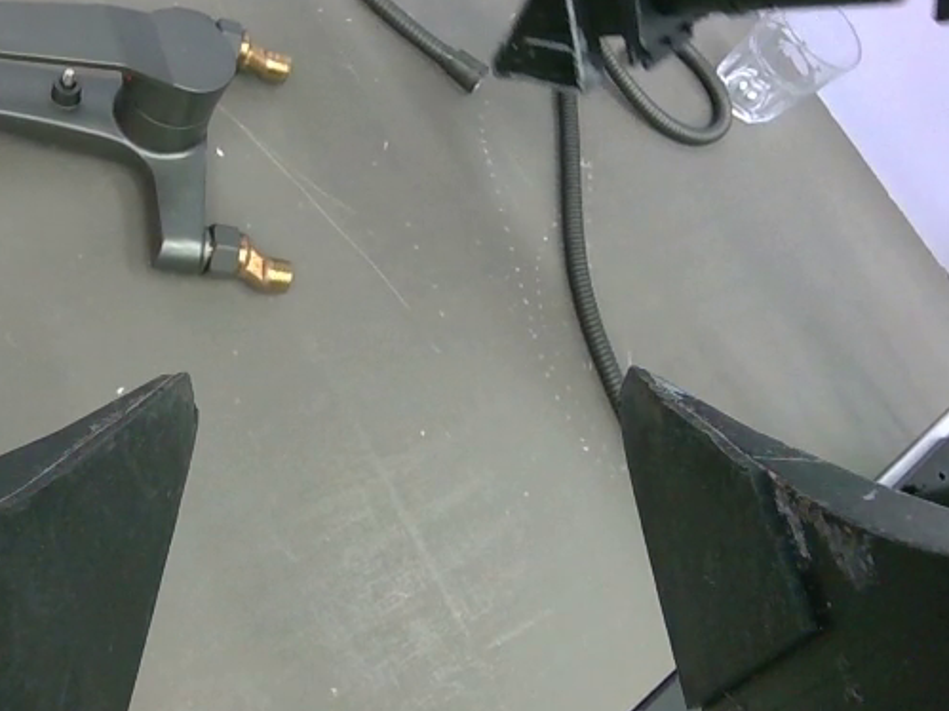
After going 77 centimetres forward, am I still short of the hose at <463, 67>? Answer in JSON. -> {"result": false}
